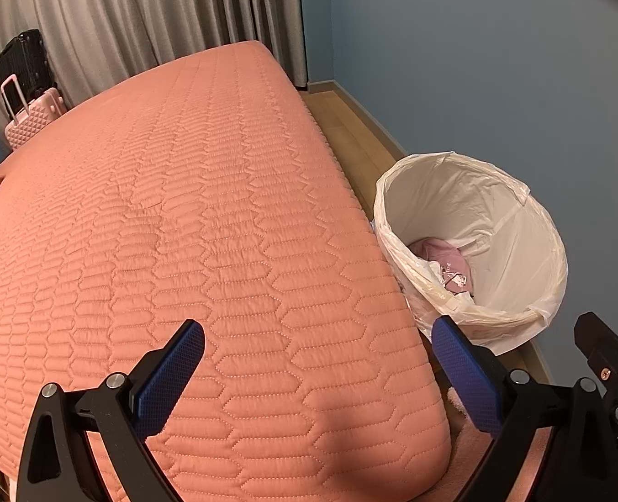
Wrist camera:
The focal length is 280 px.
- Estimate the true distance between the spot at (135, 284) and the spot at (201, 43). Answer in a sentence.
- Taking depth into account, the spot at (135, 284) and the spot at (201, 43) are 1520 mm apart.
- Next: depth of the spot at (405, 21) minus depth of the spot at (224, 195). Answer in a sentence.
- The spot at (405, 21) sits deeper in the scene than the spot at (224, 195), by 351 mm.
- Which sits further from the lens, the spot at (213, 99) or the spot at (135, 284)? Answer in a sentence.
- From the camera's viewpoint, the farther of the spot at (135, 284) and the spot at (213, 99) is the spot at (213, 99).
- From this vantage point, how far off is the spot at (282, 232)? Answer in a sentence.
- Looking through the camera, the spot at (282, 232) is about 300 mm away.
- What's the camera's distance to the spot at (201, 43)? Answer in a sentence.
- In this image, the depth of the spot at (201, 43) is roughly 1154 mm.
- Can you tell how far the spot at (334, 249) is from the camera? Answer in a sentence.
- The z-distance from the camera to the spot at (334, 249) is 287 mm.
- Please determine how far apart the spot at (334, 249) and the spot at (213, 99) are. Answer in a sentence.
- The 3D distance between the spot at (334, 249) and the spot at (213, 99) comes to 487 mm.
